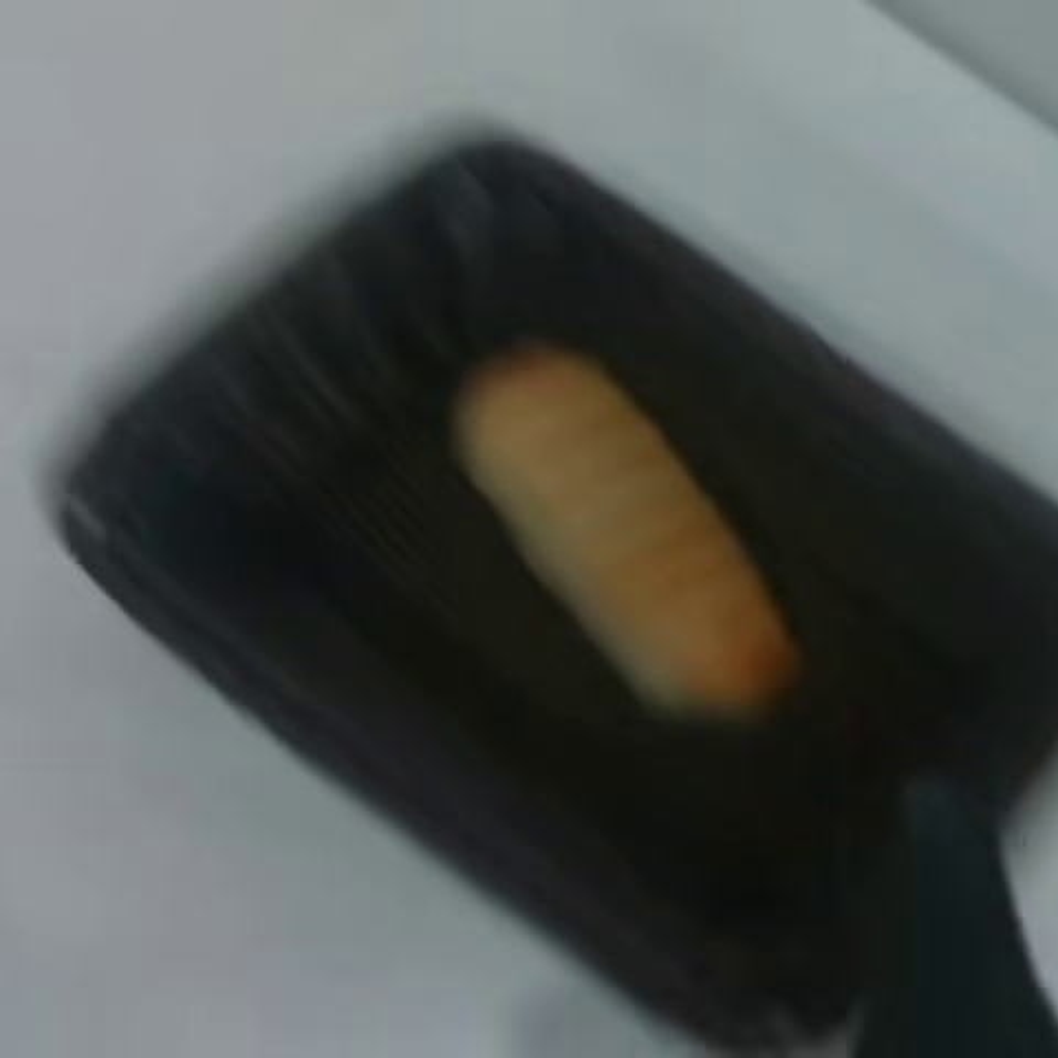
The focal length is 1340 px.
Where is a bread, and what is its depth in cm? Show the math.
Location: (609, 516)
Opposite edges: (495, 362), (755, 715)
Span in pixels = sqrt((755 - 495)^2 + (715 - 362)^2) = 438 px
Real span: about 15.5 cm
Distance = focal length * real span / span in pixels = 1340 * 15.5 / 438 = 47.4 cm
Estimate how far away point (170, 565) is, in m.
0.380
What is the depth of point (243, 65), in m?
0.552
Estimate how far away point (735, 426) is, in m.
0.475
